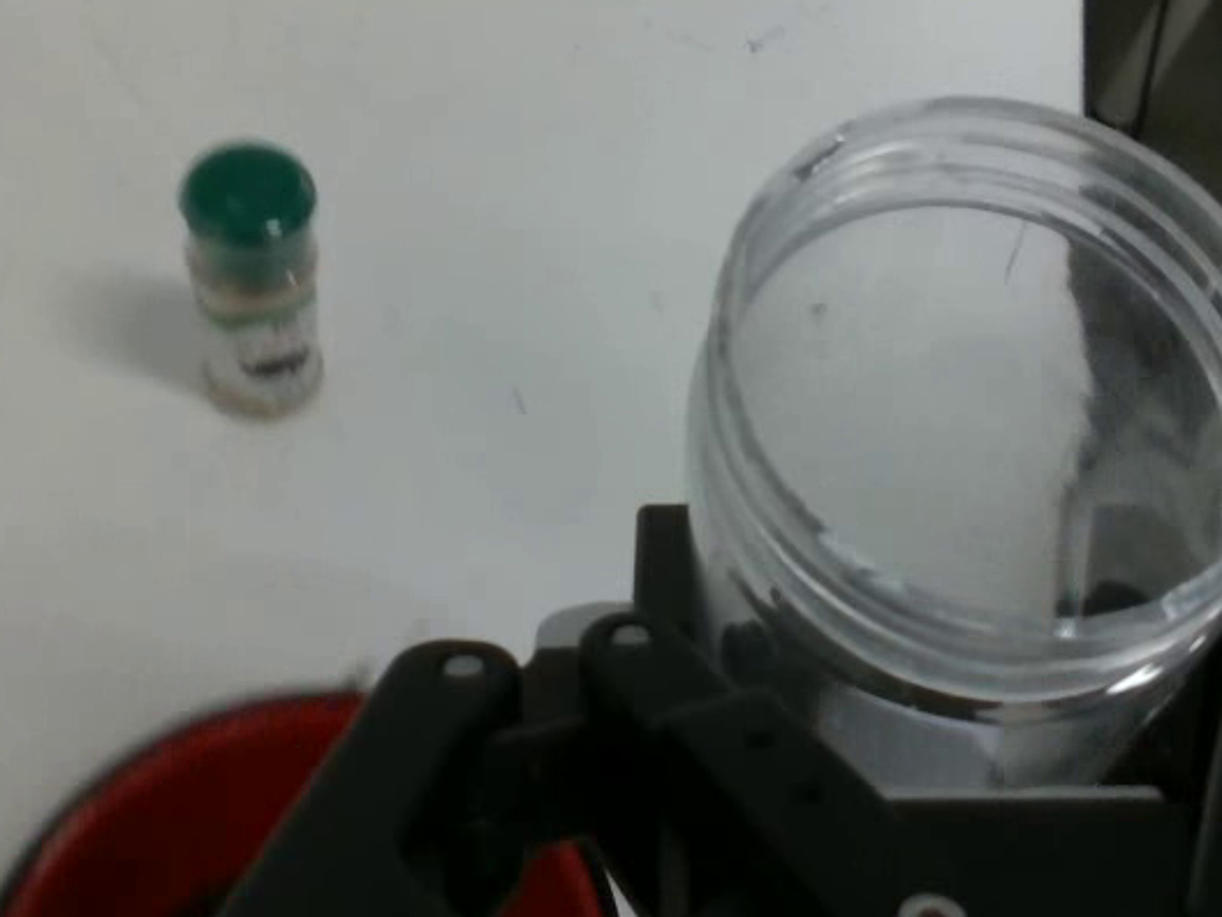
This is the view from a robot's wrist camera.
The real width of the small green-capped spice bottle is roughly 1.3 inches.
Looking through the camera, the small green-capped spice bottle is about 15.4 inches away.
